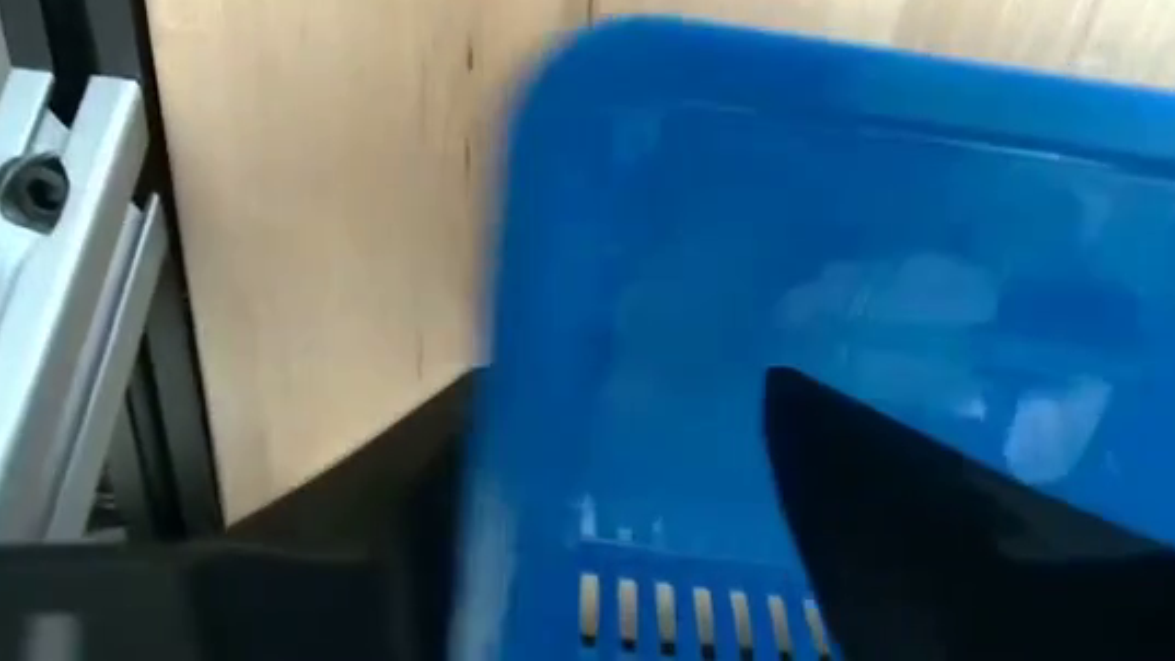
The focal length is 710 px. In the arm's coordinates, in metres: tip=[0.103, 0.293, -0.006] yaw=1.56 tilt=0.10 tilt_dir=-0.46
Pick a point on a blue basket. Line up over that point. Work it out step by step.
Blue basket: at (963, 235)
Where the gripper would land: (639, 361)
Offset right in the image ≈ 0.047 m
Offset up in the image ≈ 0.024 m
Image right, in the arm's axes = (cos(yaw), sin(yaw)) = (cos(1.56), sin(1.56)) = (0.011, 1.000)
Image up, in the arm's axes = (-sin(yaw), cos(yaw)) = (-1.000, 0.011)
Move = offset right × image right + offset up × image up = 0.047 × (0.011, 1.000) + 0.024 × (-1.000, 0.011) = (-0.023, 0.047) m
Goal = tip + move = (0.103, 0.293) + (-0.023, 0.047) = (0.080, 0.340) m
Length of the move = √((-0.023)² + 0.047²) = 0.052 m
Lined up before moving (within 0.02 m)? 0.052 ≥ 0.02, so no
